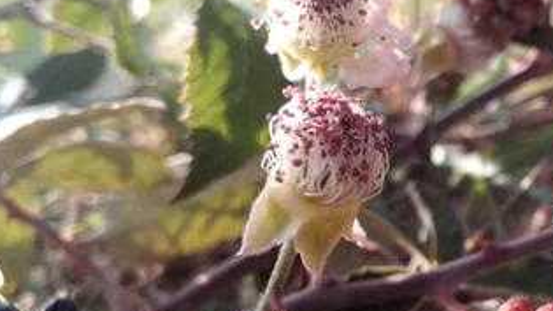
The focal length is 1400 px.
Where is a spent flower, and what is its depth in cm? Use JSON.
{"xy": [316, 174], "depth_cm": 13.6}
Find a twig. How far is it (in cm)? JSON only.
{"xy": [336, 297], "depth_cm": 15.9}
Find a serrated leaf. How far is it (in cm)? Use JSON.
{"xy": [227, 92], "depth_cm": 17.2}
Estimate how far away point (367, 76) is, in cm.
15.6
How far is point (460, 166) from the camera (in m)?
0.213
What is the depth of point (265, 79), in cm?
17.3
